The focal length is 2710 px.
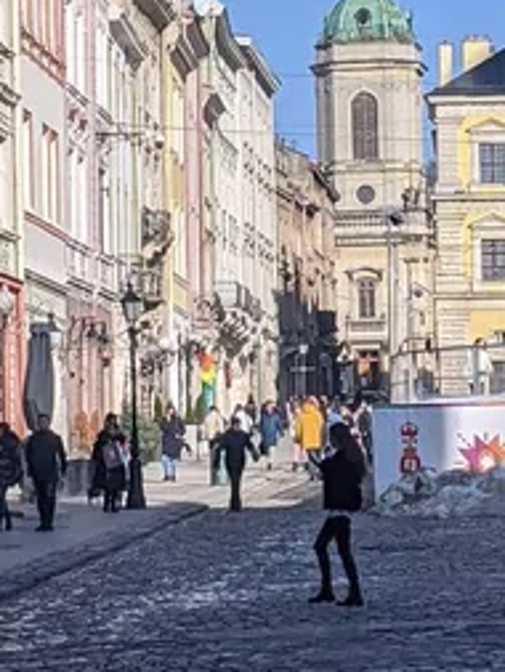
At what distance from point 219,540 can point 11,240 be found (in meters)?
19.2

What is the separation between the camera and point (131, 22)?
76051 mm

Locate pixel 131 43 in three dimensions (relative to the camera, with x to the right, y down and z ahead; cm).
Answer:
(-340, -823, 7632)

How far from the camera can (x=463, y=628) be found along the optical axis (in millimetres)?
21527

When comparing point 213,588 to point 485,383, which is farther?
point 485,383

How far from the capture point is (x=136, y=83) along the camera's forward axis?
78463 millimetres

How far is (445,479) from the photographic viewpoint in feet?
148

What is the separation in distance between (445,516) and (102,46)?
102 feet

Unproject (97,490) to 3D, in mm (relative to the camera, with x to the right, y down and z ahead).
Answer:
(-2838, 2813, 49745)

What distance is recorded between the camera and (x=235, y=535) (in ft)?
131

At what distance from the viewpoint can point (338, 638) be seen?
21.0 meters

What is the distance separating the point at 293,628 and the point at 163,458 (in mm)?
43640

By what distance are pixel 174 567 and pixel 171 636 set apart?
10.2m

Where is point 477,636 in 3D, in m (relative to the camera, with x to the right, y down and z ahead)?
(1.71, 2.28, 20.62)

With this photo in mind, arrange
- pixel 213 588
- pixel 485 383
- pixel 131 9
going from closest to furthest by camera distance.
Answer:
pixel 213 588 < pixel 485 383 < pixel 131 9

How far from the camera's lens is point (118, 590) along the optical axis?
28468 millimetres

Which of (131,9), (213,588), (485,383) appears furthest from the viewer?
(131,9)

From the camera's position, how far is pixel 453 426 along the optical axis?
151 ft

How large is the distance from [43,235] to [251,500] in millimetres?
10927

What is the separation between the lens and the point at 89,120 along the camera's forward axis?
68.5 meters

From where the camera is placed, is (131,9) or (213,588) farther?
(131,9)

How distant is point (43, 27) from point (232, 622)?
4025 centimetres
